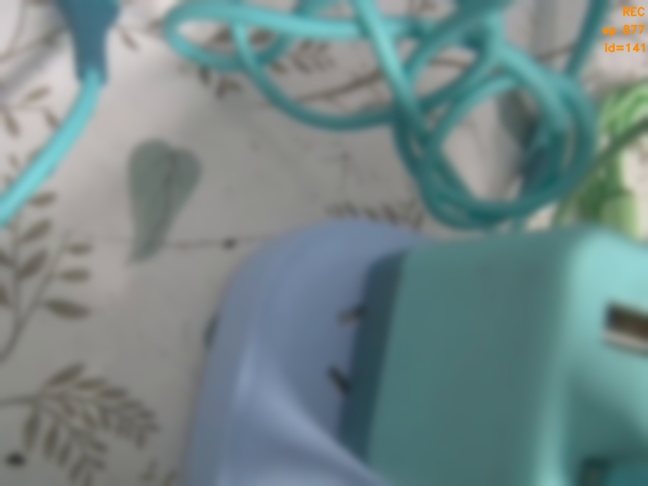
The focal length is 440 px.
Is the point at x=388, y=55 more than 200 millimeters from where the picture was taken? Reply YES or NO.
NO
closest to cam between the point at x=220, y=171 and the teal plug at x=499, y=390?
teal plug at x=499, y=390
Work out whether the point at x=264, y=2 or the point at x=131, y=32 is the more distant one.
point at x=264, y=2
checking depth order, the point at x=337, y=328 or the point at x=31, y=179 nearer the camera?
point at x=31, y=179
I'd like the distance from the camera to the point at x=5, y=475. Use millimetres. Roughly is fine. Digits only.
85
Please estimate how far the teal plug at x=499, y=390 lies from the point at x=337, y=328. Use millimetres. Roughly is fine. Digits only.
39
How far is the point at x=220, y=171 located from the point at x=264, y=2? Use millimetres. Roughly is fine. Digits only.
49
